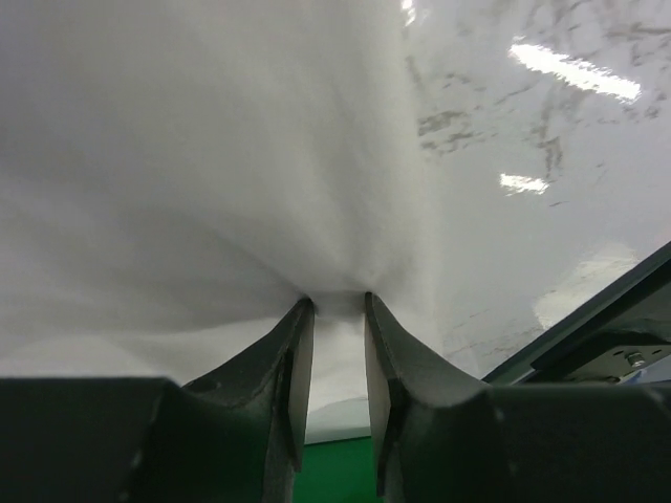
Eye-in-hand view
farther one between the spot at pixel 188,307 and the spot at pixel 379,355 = spot at pixel 188,307
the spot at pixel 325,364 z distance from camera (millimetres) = 198
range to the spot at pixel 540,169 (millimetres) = 121
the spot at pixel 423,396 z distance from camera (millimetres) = 63
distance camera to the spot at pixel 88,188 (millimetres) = 93
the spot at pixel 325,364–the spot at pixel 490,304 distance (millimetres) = 82
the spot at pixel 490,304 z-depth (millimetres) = 185
